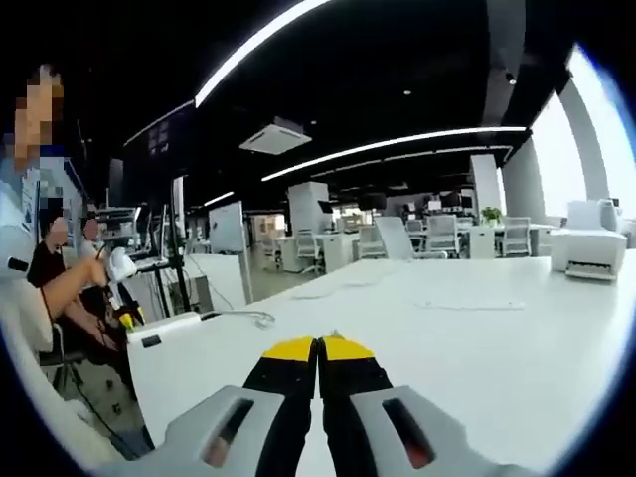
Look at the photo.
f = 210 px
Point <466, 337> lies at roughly 281 millimetres from the camera.
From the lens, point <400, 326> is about 388 millimetres away.
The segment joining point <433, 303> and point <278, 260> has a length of 4608 millimetres.
